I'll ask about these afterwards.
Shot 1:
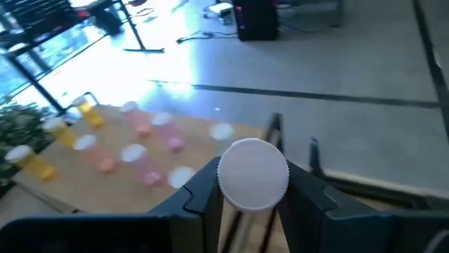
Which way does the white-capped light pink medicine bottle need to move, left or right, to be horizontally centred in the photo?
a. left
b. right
b.
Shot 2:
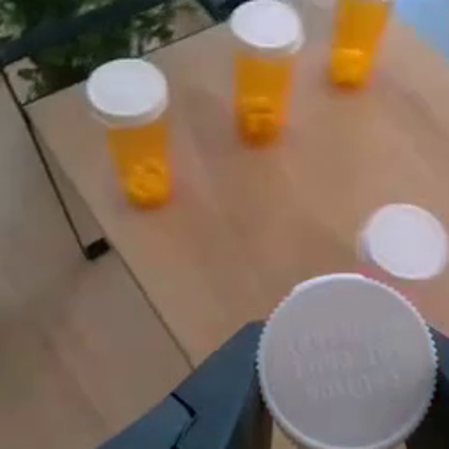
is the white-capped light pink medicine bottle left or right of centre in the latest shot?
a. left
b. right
b.
